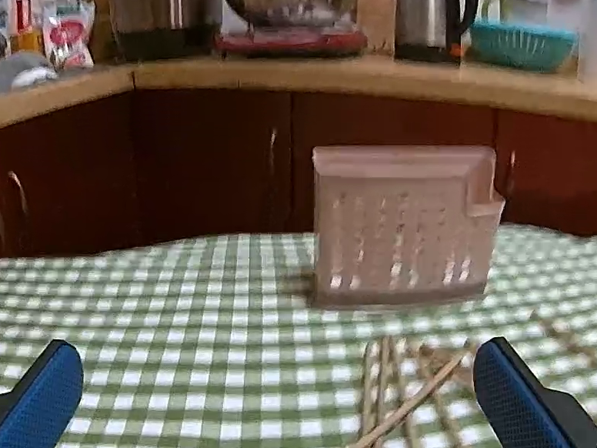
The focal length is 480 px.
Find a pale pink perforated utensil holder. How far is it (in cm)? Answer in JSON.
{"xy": [409, 220], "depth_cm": 41.9}
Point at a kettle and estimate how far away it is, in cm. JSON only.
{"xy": [435, 15], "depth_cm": 88.8}
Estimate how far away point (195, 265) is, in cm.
55.0
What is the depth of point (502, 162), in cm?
75.7
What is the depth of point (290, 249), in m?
0.587
